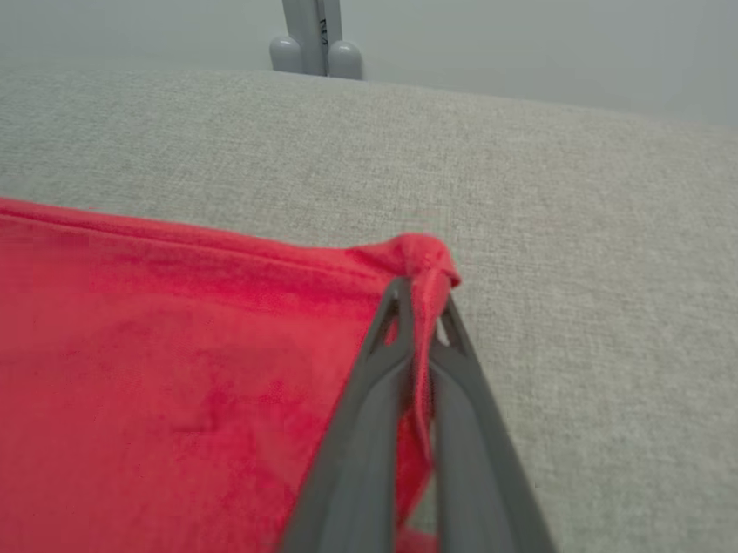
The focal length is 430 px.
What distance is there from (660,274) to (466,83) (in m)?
0.416

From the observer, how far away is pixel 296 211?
16.6cm

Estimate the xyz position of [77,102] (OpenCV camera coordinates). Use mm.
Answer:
(-141, -85, 217)

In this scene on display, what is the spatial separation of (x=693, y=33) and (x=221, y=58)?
1.748 feet

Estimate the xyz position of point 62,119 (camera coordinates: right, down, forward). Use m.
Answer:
(-0.140, -0.072, 0.207)

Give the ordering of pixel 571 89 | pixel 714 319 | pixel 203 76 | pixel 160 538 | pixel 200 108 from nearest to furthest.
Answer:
pixel 160 538
pixel 714 319
pixel 200 108
pixel 203 76
pixel 571 89

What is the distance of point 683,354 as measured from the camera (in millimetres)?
127

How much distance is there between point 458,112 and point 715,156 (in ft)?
0.446

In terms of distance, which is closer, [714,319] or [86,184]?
[714,319]

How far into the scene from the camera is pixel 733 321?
0.438ft

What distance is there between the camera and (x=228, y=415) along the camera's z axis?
0.118m

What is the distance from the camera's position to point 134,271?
0.492 feet

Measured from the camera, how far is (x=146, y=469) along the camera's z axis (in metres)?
0.111

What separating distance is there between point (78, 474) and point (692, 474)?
0.523 feet

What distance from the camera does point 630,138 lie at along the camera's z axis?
20.5 cm

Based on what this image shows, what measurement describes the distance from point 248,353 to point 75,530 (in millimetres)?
55

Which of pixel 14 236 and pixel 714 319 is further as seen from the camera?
pixel 14 236

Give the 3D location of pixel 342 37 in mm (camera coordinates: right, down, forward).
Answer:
(-30, -275, 485)

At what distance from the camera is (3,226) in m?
0.163

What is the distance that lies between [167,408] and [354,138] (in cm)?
13.4

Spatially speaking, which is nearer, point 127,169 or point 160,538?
point 160,538

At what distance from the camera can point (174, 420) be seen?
0.389 feet

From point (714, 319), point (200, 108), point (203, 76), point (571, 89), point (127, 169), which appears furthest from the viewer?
point (571, 89)
